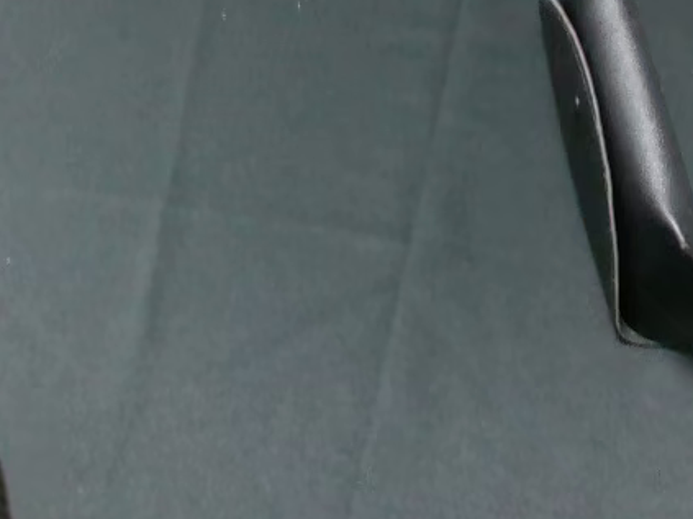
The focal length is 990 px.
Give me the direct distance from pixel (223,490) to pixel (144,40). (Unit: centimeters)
21.8
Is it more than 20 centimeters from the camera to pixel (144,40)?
Yes
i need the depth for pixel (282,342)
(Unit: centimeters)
39.7
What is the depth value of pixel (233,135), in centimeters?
44.5
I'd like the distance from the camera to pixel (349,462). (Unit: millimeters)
374
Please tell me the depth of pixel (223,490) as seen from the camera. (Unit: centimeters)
36.8
